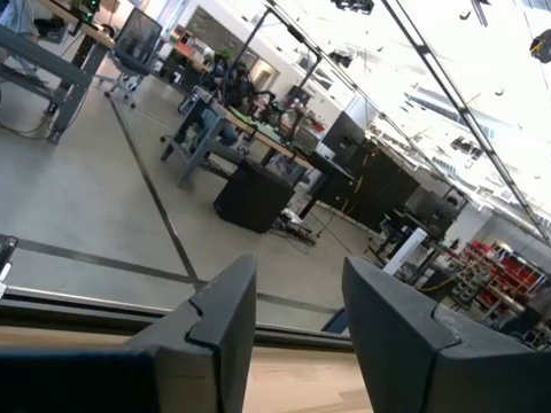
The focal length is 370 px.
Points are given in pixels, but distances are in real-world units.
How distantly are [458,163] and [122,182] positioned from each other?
3669 mm

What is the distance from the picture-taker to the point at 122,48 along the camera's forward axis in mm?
2922

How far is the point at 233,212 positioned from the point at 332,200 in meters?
1.37

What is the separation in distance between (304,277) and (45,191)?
6.313 feet

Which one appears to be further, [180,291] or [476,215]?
[476,215]

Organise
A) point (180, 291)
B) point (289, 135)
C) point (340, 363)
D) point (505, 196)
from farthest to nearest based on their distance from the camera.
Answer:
point (505, 196) > point (289, 135) > point (180, 291) > point (340, 363)

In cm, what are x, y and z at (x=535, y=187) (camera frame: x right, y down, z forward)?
(288.6, -20.9, 411.2)

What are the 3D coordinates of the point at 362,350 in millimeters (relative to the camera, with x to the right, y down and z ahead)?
(21, 35, 89)

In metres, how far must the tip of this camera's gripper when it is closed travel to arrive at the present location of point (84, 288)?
1.64

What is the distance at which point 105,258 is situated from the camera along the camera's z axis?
1758mm

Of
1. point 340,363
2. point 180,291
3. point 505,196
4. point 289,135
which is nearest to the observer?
point 340,363

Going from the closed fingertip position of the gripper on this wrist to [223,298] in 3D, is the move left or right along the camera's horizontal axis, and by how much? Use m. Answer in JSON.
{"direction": "left", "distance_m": 0.020}

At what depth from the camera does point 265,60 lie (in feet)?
12.59

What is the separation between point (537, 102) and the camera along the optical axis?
3490mm

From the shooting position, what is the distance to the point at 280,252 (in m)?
3.17

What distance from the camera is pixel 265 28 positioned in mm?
3869

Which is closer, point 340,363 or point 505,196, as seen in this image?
point 340,363

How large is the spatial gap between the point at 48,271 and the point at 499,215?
14.574 ft

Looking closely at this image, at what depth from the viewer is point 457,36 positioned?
3.41 meters

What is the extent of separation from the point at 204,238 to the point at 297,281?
0.80m

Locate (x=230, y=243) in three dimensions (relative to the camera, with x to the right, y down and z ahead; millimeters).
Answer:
(-336, 277, 2748)

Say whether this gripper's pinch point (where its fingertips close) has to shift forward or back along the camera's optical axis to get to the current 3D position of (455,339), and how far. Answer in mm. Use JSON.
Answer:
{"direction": "back", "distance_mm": 48}

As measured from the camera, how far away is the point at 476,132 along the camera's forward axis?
406.4 centimetres

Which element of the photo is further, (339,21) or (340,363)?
(339,21)

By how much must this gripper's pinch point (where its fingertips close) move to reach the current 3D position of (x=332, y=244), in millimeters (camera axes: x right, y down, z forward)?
(650, 429, 4228)

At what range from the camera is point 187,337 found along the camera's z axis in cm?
6.1

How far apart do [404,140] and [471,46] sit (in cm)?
118.2
